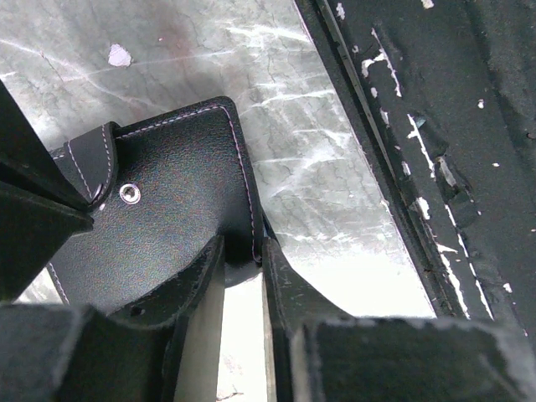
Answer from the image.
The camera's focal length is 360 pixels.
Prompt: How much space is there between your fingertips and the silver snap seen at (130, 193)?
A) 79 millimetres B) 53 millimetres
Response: B) 53 millimetres

